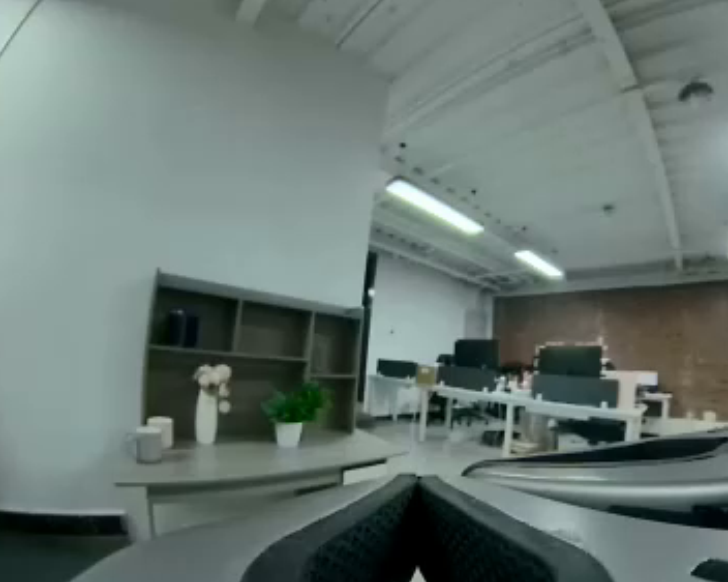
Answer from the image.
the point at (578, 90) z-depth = 1.62 metres
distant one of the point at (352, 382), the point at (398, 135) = the point at (398, 135)
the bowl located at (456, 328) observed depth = no bowl in this image
